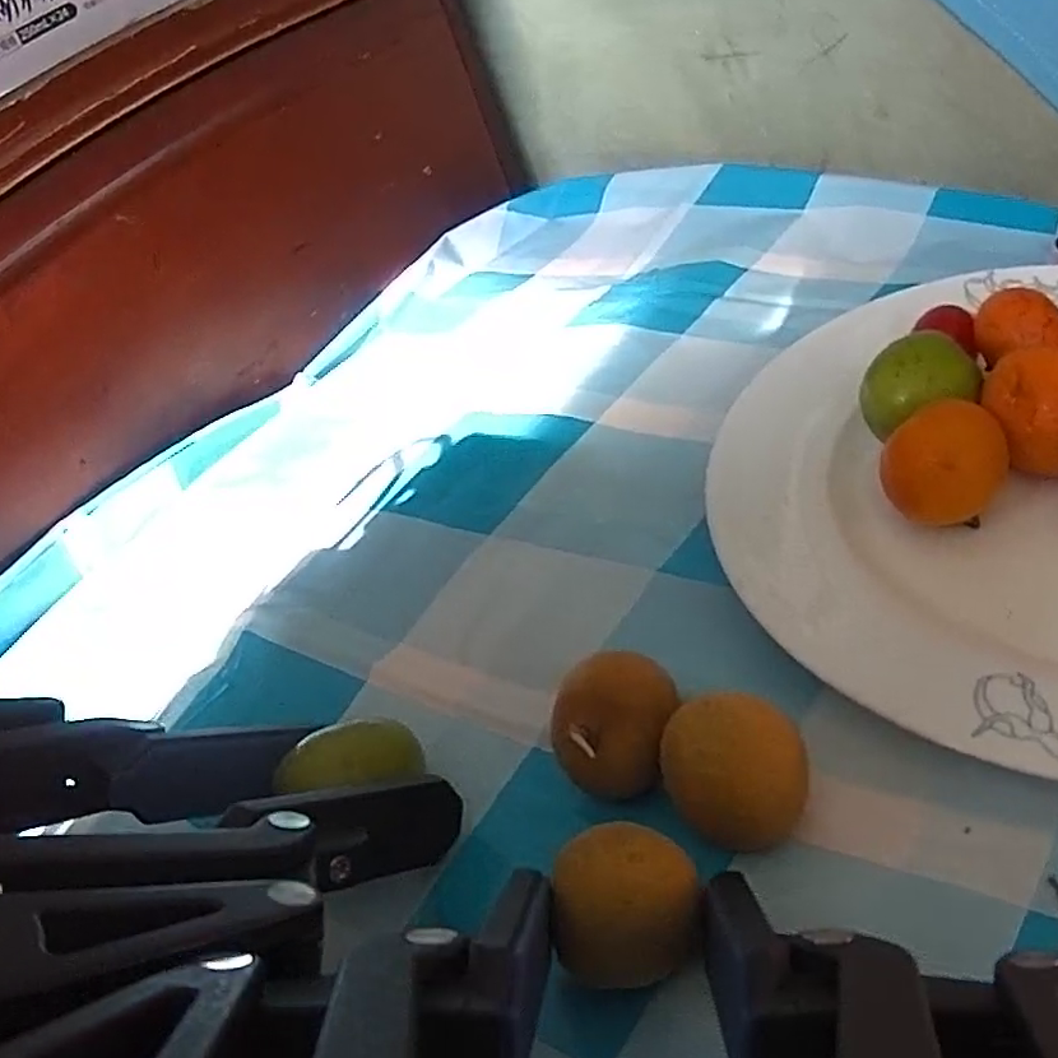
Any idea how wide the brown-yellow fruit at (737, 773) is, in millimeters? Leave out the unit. 27
